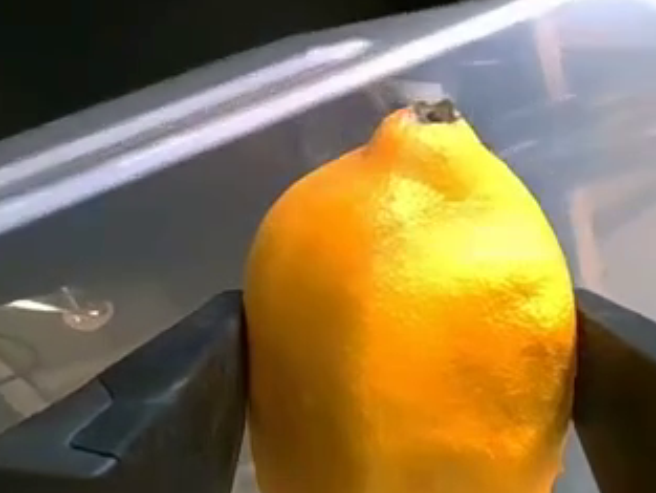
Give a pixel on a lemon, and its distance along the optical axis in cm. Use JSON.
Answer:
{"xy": [411, 347], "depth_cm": 8.5}

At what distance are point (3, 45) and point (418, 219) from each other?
0.09m

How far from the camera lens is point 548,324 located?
89 millimetres

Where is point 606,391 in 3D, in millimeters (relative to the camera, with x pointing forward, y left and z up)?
(88, -36, -19)

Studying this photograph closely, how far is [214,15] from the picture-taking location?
13.8 centimetres

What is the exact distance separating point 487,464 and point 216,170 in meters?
0.08

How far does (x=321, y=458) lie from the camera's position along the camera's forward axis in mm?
89

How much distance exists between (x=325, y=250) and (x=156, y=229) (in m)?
0.07

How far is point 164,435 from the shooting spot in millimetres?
69

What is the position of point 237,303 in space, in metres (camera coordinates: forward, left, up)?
(0.098, 0.013, -0.008)

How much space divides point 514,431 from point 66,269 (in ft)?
0.31

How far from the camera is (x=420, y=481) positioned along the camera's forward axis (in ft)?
0.29

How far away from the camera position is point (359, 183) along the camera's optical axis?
3.57 inches

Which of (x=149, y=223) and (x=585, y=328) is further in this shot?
(x=149, y=223)

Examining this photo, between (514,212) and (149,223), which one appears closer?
(514,212)

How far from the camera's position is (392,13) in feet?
0.50

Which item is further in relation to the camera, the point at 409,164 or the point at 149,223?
the point at 149,223

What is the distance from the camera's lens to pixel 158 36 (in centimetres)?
13.4
